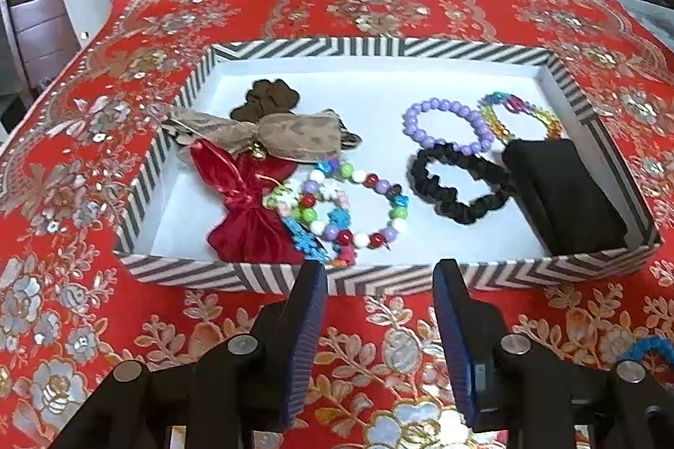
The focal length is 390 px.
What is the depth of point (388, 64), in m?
0.353
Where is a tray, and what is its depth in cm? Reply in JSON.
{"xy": [368, 80], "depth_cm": 34.8}
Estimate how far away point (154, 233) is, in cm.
22.5
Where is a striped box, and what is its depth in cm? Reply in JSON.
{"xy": [216, 275], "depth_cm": 18.9}
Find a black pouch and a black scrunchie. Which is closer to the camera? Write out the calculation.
Black pouch: pixel (563, 200), depth ≈ 22.9 cm
Black scrunchie: pixel (425, 183), depth ≈ 25.7 cm
Comparison: 22.9 < 25.7
Closer to the camera: black pouch
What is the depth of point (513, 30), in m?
0.449
